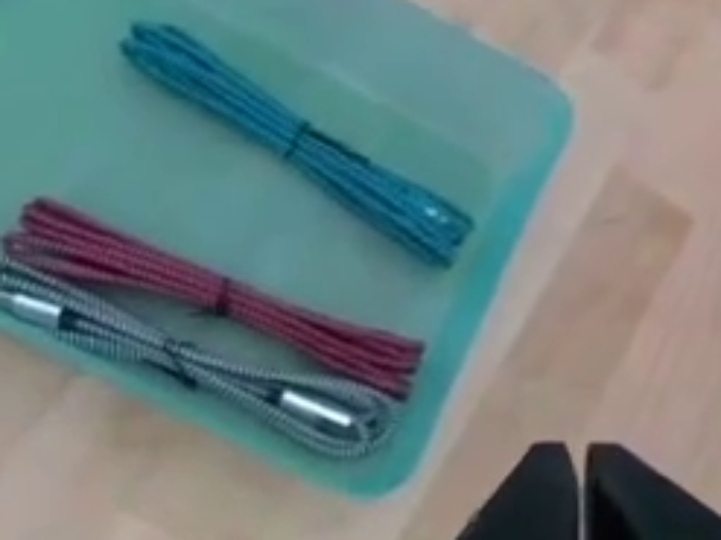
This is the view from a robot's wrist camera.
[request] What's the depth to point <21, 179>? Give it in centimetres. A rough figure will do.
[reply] 41 centimetres.
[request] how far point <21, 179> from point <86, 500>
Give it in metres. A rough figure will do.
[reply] My estimate is 0.13 metres.
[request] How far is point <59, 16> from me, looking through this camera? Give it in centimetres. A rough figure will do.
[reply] Roughly 43 centimetres.
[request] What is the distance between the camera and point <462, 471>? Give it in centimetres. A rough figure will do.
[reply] About 39 centimetres from the camera.
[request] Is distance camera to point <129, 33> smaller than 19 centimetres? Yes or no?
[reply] No.
